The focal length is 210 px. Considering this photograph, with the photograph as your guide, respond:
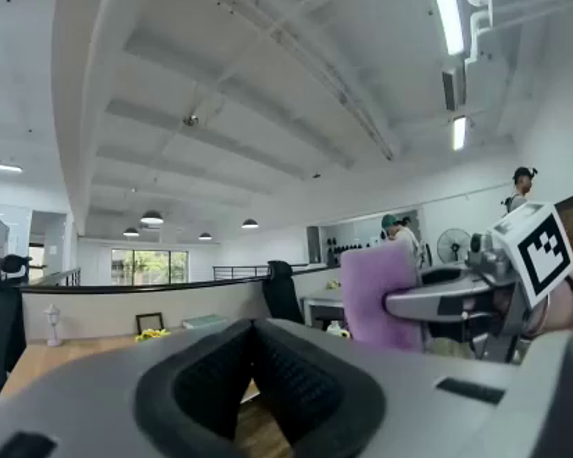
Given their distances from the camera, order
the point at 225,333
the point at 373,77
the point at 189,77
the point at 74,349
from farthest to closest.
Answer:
the point at 373,77 > the point at 189,77 > the point at 74,349 > the point at 225,333

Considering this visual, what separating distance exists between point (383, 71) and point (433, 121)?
6.325 feet

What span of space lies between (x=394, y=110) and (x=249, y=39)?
277.2 cm

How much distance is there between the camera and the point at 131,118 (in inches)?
105.59

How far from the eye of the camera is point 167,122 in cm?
305.3

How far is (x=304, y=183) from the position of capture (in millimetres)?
6218

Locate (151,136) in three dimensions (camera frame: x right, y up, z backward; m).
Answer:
(-2.553, 1.798, -3.273)

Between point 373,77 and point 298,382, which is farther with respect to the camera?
point 373,77

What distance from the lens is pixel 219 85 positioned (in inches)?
97.13

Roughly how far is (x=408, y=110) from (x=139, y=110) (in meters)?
4.774

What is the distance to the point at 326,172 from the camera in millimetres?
6017

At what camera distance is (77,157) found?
4.405 feet

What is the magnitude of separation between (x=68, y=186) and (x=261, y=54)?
3122 mm

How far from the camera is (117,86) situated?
2029mm

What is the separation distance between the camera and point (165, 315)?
109.0 cm

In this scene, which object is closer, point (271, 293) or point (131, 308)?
point (131, 308)

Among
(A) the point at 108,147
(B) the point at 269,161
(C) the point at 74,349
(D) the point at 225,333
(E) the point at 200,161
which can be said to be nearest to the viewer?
(D) the point at 225,333

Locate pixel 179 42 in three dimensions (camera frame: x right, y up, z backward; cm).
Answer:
(-120.6, 228.8, -176.6)

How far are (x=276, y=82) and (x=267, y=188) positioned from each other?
3.924 m

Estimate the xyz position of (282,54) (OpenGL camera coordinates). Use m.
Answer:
(0.027, 2.236, -2.209)

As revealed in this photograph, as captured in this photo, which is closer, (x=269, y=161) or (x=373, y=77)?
(x=373, y=77)

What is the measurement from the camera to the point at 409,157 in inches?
190.17

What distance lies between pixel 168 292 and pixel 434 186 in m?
5.601
